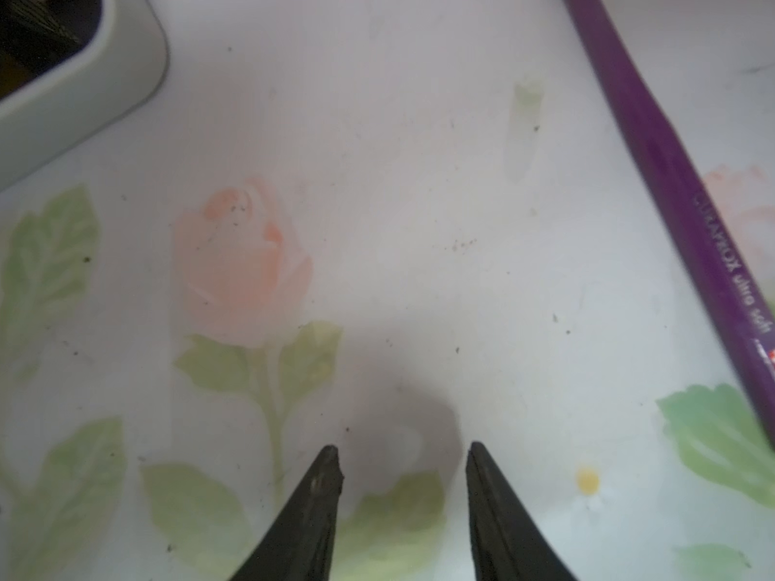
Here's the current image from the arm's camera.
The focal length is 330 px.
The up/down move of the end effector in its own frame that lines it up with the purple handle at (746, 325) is 1.3 in up.
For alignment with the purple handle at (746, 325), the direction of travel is right.
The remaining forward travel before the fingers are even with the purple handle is 0.7 in.
